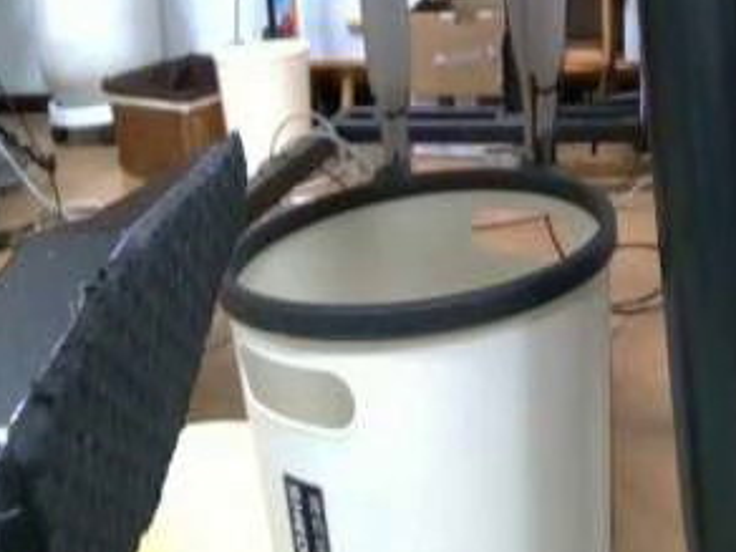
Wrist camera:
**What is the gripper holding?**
Nothing that can be seen.

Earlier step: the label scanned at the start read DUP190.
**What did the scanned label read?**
DUP190

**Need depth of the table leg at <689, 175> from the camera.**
11.5 in

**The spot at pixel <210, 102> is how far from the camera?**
89.3 in

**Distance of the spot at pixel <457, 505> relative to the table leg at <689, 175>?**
6.7 in

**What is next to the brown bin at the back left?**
A white bin stands next to the brown bin.

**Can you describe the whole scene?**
A cluttered indoor room with a light wood-coloured floor is seen from close behind a dark gripper. Several bins stand around the room, and loose cables run across the floor. A cardboard box and some furniture are blurry in the background.

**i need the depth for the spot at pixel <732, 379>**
11.7 in

